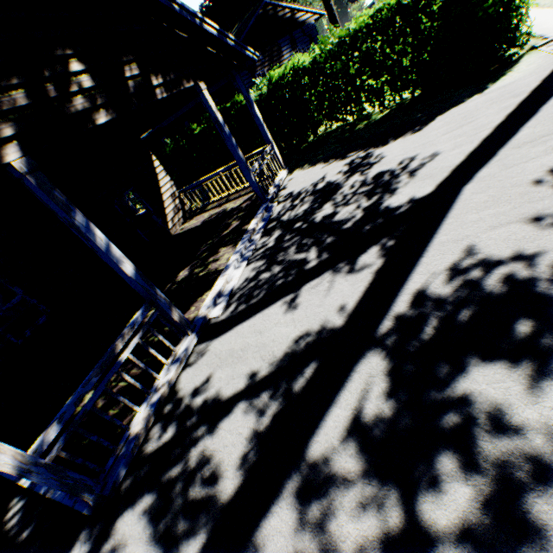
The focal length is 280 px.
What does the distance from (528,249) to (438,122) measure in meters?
5.58

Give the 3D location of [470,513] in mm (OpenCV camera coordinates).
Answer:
(1388, 1697, 1979)

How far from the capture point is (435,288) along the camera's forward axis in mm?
3525

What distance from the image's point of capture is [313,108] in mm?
12414

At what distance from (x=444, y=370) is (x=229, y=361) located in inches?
115

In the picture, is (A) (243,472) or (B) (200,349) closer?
(A) (243,472)

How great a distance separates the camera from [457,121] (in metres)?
6.75

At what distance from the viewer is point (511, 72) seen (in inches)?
291

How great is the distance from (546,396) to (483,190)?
3.42 m

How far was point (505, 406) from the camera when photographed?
2324 millimetres

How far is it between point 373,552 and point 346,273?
3.30m

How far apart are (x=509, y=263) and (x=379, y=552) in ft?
10.5

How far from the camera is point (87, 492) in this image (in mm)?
3324

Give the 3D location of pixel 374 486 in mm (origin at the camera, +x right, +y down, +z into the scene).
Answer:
(835, 1784, 2354)

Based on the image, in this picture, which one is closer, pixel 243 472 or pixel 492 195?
pixel 243 472

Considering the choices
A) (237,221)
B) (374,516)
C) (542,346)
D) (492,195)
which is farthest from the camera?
(237,221)

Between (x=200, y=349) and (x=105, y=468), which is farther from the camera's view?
(x=200, y=349)

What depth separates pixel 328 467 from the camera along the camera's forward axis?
2.62m

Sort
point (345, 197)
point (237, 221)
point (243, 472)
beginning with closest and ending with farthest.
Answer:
point (243, 472) → point (345, 197) → point (237, 221)

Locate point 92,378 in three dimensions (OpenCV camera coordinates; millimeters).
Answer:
(-2425, 1353, 3652)

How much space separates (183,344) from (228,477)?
2481 millimetres

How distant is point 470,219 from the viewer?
13.5 feet

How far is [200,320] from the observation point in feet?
17.5
